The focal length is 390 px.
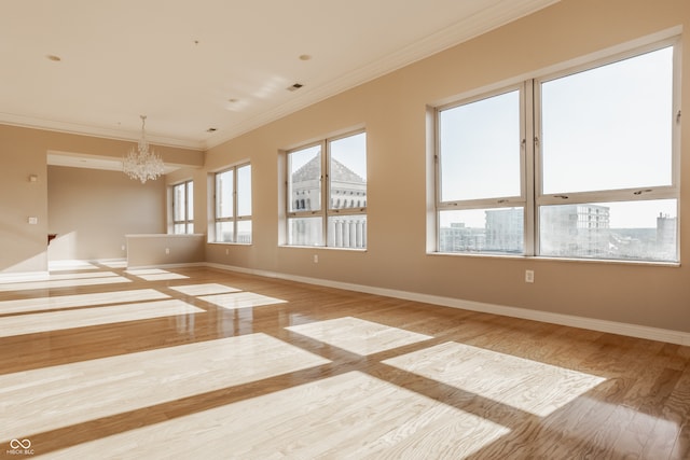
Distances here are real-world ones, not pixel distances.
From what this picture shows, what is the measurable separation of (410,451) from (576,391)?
3.51 ft

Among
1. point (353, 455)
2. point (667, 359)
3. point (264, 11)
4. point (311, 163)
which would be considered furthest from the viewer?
point (311, 163)

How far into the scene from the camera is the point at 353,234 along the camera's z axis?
5.42 m

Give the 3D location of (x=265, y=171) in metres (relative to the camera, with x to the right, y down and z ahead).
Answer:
(-1.42, -1.05, 6.95)

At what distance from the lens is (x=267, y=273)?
6.88 metres

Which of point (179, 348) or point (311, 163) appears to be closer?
point (179, 348)

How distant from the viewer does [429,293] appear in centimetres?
427

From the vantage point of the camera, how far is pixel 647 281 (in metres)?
2.84

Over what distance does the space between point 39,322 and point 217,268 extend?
4805 millimetres

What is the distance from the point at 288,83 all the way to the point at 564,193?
3.85 meters

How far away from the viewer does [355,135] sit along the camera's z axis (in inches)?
215

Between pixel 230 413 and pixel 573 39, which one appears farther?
pixel 573 39

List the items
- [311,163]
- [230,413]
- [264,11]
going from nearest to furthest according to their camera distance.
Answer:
[230,413]
[264,11]
[311,163]

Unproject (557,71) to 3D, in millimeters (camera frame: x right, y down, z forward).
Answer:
(1899, -1414, 3453)

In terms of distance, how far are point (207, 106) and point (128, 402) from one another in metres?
5.55

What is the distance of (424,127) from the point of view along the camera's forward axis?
4.32 m

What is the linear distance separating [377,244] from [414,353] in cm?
240

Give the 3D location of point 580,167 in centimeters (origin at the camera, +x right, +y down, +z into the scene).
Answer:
(202, -54, 332)

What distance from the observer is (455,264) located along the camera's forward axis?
403 cm

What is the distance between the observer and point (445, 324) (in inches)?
131

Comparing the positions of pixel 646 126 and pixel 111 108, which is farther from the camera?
pixel 111 108

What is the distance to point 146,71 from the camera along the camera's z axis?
5.00 meters

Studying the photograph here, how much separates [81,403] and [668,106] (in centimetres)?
421
